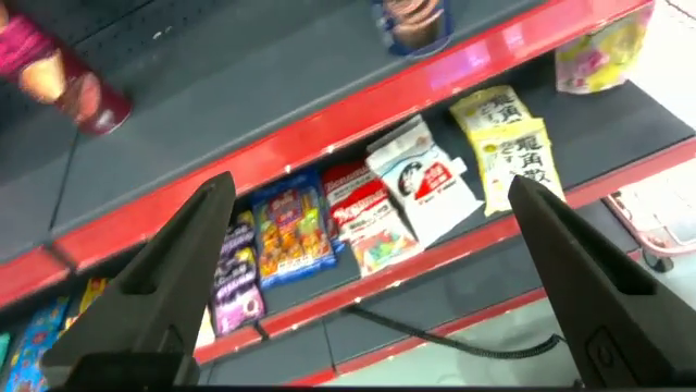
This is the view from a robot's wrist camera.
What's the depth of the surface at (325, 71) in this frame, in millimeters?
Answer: around 354 millimeters
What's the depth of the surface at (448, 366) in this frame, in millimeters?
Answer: around 1027 millimeters
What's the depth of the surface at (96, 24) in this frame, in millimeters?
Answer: around 496 millimeters
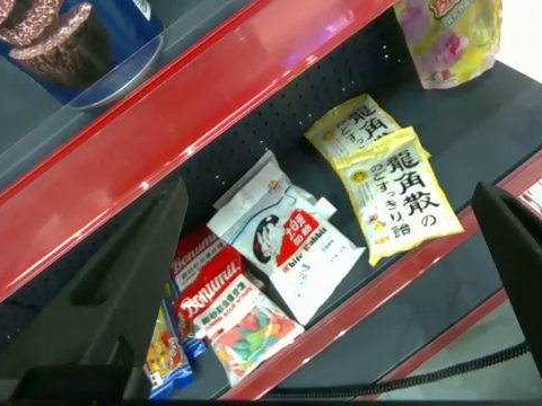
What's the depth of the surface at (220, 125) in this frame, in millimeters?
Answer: around 196 millimeters
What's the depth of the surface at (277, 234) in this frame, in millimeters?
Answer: around 552 millimeters
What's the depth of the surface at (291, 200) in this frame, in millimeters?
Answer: around 563 millimeters
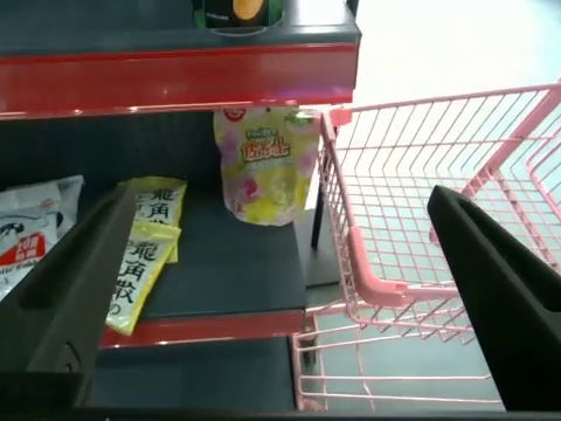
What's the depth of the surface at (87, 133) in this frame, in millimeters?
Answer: around 632 millimeters
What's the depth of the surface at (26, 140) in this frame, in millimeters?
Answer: around 630 millimeters
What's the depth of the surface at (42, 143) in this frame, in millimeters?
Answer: around 637 millimeters
